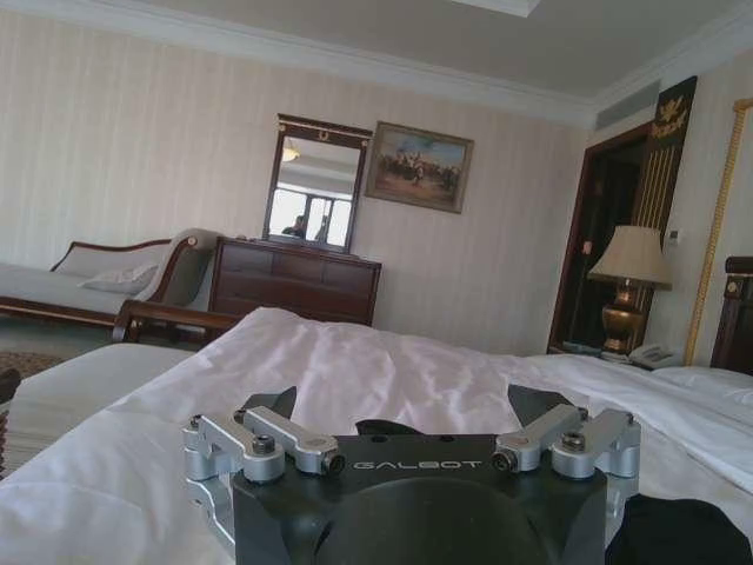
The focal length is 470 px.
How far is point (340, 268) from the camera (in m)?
3.267
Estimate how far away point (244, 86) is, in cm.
357.7
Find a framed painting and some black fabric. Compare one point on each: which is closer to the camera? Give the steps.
Framed painting: pixel (419, 167), depth ≈ 373.9 cm
Black fabric: pixel (688, 532), depth ≈ 56.3 cm
Comparison: 56.3 < 373.9
Closer: black fabric
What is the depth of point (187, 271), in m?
3.109
